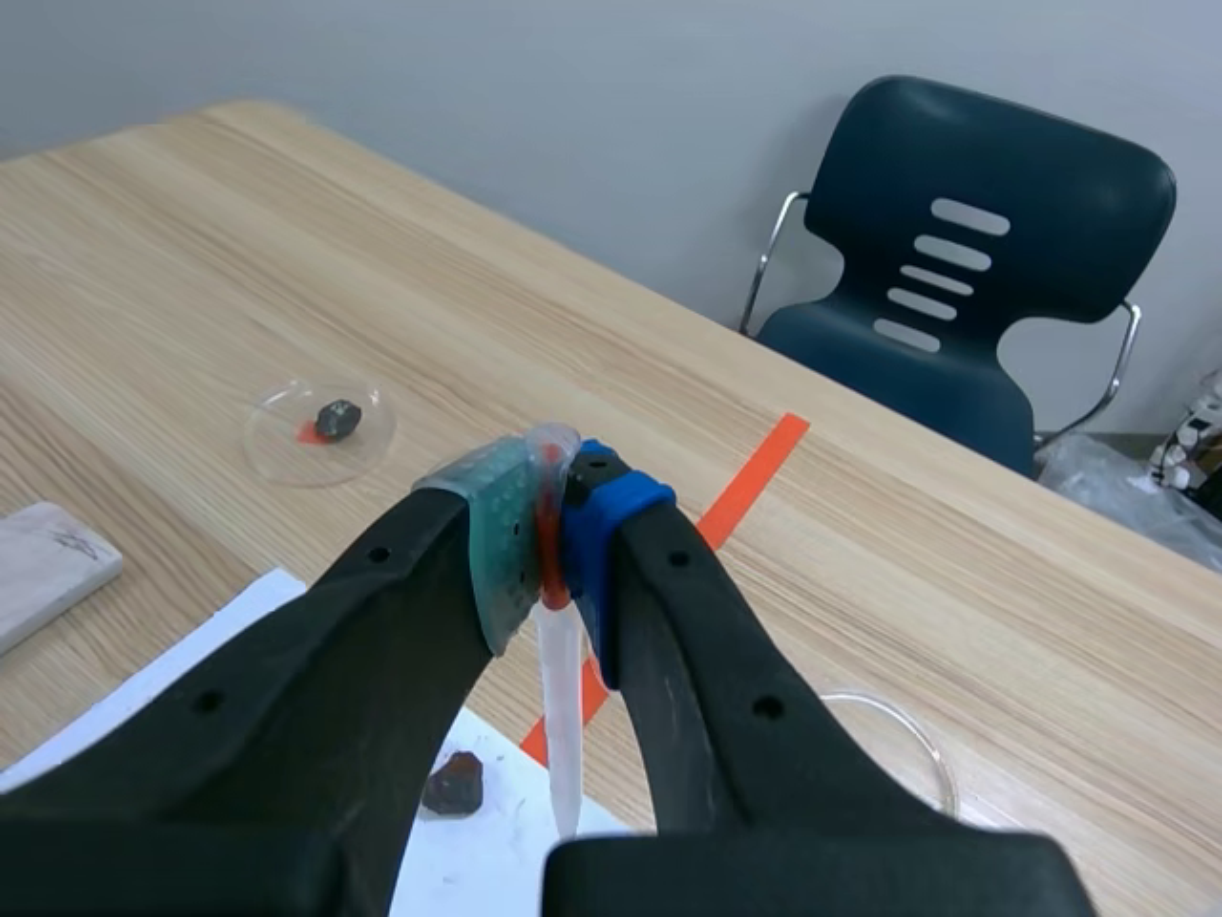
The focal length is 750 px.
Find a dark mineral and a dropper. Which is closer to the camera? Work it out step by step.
Dark mineral: at (453, 784), depth ≈ 32.6 cm
Dropper: at (560, 738), depth ≈ 15.3 cm
Comparison: 15.3 < 32.6
Closer to the camera: dropper
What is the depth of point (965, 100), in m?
0.974
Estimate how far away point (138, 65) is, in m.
0.992
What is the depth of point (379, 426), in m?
0.487
